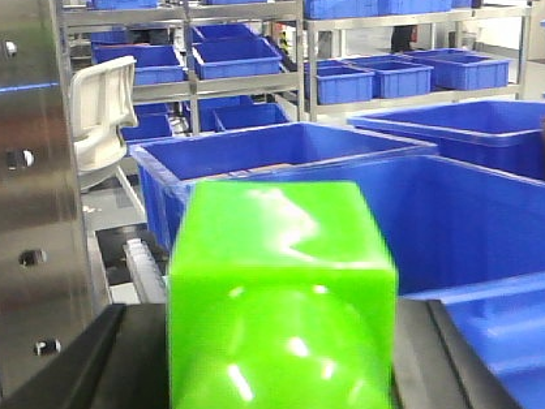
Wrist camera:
Does the glossy green block at column 282, row 332 sit beyond the 4 centimetres mark from the camera? Return JSON. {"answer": true}
the depth at the point at column 55, row 72 (cm)? No need to be exact. Return JSON. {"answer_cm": 28}
Relative to the camera, is the perforated steel post at column 7, row 125 nearer than the point at column 223, row 353? Return JSON. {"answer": false}
What's the z-distance of the point at column 104, row 344 from the camera (cm)? No need to be exact. Return JSON. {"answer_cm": 10}
Find the distance between the point at column 453, row 252 and the camera. (Unit: cm) No need to be exact. Return JSON. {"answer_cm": 74}
